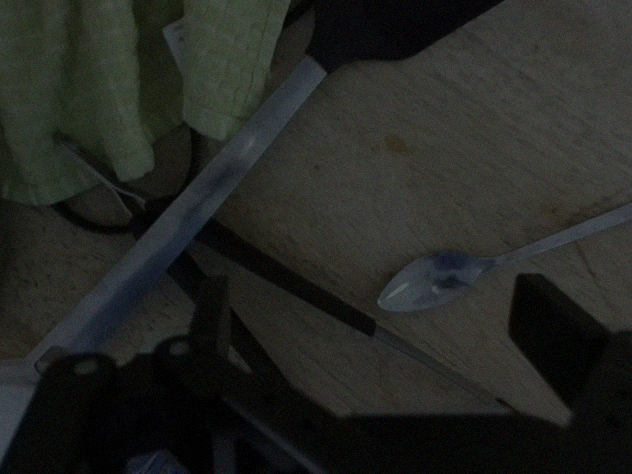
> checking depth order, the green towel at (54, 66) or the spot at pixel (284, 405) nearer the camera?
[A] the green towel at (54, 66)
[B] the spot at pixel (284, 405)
B
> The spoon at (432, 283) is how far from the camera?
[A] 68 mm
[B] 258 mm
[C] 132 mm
B
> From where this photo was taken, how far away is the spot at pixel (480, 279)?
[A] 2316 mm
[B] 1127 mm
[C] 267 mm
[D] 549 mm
C
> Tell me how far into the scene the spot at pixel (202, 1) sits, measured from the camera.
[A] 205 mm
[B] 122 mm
A
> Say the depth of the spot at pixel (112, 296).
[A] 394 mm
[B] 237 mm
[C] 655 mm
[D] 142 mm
B
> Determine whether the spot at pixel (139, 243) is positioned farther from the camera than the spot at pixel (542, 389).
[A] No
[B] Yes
A
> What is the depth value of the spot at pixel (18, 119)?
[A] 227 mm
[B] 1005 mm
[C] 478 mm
A
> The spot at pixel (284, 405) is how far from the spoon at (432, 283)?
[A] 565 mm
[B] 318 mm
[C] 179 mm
C
